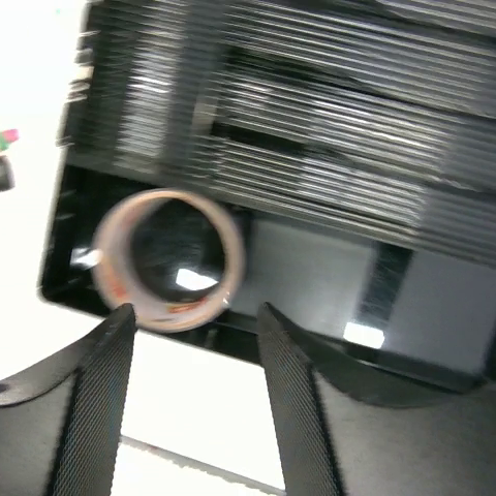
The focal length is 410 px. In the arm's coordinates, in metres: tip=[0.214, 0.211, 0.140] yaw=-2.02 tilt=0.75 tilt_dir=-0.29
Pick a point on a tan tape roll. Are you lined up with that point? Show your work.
Tan tape roll: at (169, 259)
Spot straight below the gripper: (226, 255)
Gap right in the image ≈ -0.039 m
Gap up in the image ≈ -0.004 m
Image right, in the arm's axes = (cos(yaw), sin(yaw)) = (cos(-2.02), sin(-2.02)) = (-0.434, -0.901)
Image up, in the arm's axes = (-sin(yaw), cos(yaw)) = (0.901, -0.434)
Move = gap right · image right + gap up · image up = -0.039 · (-0.434, -0.901) + (-0.004) · (0.901, -0.434) = (0.013, 0.037) m
Goal = tip + move = (0.214, 0.211) + (0.013, 0.037) = (0.227, 0.248) m
Length of the move = √(0.013² + 0.037²) = 0.039 m
Lined up (within 0.02 m)? 0.039 ≥ 0.02, so no
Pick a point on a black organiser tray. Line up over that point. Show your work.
Black organiser tray: at (441, 300)
Spot straight below the gripper: (226, 255)
Gap right in the image ≈ 0.140 m
Gap up in the image ≈ -0.027 m
Image right, in the arm's axes = (cos(yaw), sin(yaw)) = (cos(-2.02), sin(-2.02)) = (-0.434, -0.901)
Image up, in the arm's axes = (-sin(yaw), cos(yaw)) = (0.901, -0.434)
Move = gap right · image right + gap up · image up = 0.140 · (-0.434, -0.901) + (-0.027) · (0.901, -0.434) = (-0.085, -0.114) m
Goal = tip + move = (0.214, 0.211) + (-0.085, -0.114) = (0.129, 0.097) m
Length of the move = √((-0.085)² + (-0.114)²) = 0.142 m
Lined up to begin with (within 0.02 m)? 0.142 ≥ 0.02, so no
